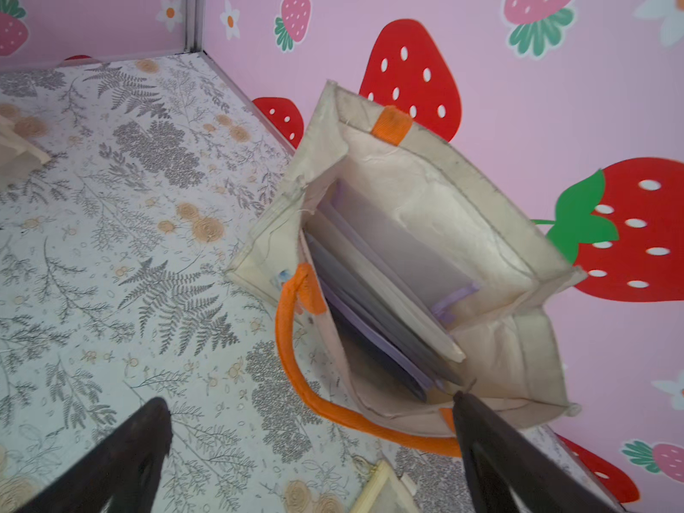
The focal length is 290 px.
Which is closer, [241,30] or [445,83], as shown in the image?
[445,83]

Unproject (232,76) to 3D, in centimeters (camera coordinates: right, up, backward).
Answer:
(-24.9, 38.1, -62.1)

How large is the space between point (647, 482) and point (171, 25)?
3.759ft

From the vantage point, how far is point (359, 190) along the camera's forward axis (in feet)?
1.24

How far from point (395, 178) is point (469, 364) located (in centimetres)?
21.5

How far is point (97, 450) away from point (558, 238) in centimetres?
49.9

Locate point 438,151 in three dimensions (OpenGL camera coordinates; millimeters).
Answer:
(108, 112, -341)

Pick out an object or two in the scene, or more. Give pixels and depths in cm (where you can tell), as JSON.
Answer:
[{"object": "orange rope handle", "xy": [288, 356]}, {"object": "cream canvas bag", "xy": [495, 249], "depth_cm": 34.3}]

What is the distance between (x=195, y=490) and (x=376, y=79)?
1.791 feet

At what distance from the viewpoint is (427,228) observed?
390mm

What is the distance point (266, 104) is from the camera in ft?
1.98

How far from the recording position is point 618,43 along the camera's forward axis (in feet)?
1.02

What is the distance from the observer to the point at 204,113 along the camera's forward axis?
52.0 centimetres

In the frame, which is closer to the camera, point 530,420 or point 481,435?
point 481,435

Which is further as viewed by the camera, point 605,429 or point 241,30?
point 241,30

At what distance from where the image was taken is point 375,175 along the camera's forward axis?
1.177ft

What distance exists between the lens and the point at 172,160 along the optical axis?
0.44 metres

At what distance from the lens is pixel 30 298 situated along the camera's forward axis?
27.6cm
